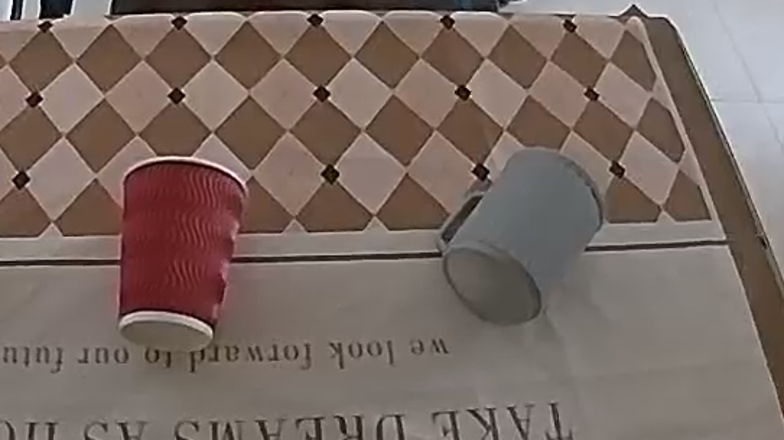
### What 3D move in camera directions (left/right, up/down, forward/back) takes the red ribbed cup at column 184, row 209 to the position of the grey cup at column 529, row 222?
9.0 inches to the right, 0.4 inches down and 0.4 inches forward

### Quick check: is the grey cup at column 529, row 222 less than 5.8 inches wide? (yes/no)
yes

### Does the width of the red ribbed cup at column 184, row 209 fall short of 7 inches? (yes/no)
yes

